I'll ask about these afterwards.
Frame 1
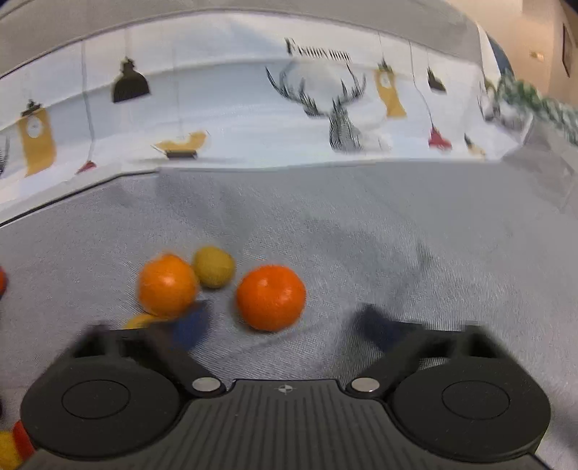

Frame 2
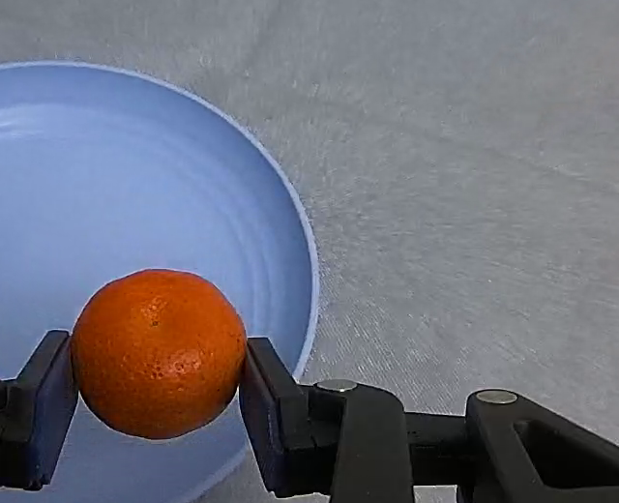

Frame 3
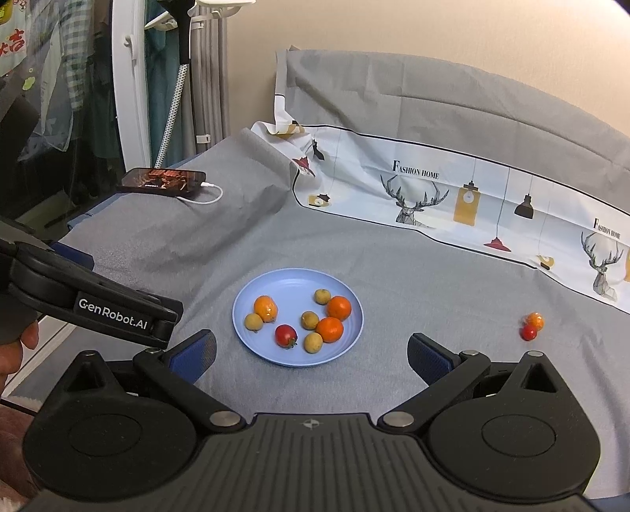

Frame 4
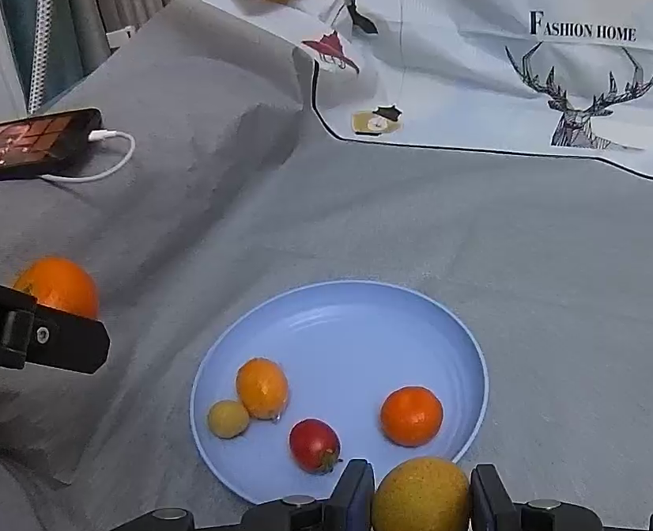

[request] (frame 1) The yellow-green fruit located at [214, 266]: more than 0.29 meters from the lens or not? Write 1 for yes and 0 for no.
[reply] 0
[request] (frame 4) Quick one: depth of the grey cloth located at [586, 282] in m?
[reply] 0.438 meters
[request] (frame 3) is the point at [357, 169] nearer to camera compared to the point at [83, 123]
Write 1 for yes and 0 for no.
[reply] 1
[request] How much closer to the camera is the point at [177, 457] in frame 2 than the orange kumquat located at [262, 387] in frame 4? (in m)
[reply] 0.167 meters
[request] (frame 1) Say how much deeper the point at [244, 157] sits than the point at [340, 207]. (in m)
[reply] 0.049 meters
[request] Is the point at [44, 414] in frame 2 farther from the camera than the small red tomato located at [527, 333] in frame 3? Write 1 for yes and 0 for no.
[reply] 0
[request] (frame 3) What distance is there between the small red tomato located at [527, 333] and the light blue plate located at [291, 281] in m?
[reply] 0.435 meters
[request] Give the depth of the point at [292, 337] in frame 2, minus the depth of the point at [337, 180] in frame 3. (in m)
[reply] -0.558 meters
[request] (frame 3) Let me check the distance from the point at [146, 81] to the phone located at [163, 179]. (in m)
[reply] 0.722 meters
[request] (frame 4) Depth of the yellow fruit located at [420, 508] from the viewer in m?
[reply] 0.118 meters
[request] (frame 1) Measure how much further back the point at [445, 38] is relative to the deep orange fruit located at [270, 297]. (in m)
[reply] 0.311 meters
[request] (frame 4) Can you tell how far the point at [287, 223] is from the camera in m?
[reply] 0.558 meters
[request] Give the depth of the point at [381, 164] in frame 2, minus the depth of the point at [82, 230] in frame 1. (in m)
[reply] 0.124 meters
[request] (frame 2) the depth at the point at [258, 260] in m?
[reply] 0.250 meters
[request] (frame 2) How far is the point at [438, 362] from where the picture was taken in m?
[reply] 0.254 meters
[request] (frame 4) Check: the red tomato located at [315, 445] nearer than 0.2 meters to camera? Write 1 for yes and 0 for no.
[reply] 0
